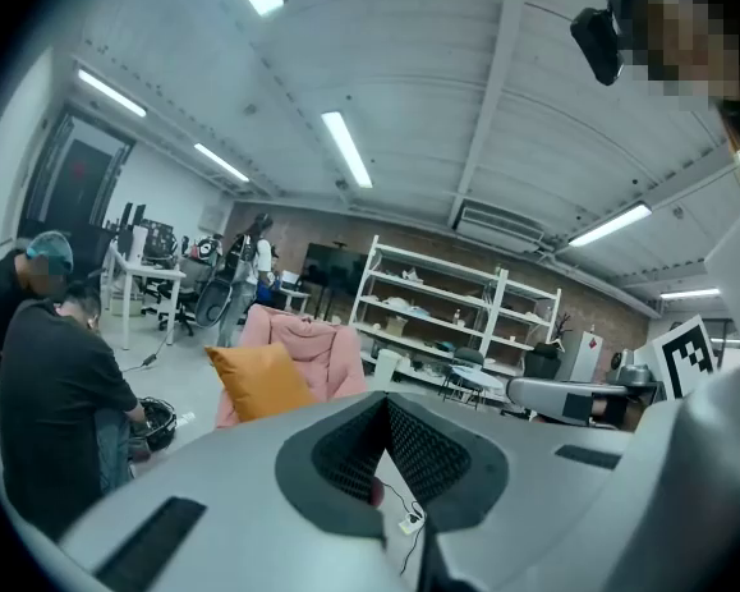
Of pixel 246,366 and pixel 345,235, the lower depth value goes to pixel 246,366.
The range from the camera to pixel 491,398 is 2.34 m.
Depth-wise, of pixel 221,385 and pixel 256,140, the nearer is pixel 221,385.
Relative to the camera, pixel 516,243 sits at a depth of 2.54 m.
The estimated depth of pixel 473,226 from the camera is 2.66 m.
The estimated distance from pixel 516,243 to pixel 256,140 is 4.47 m.
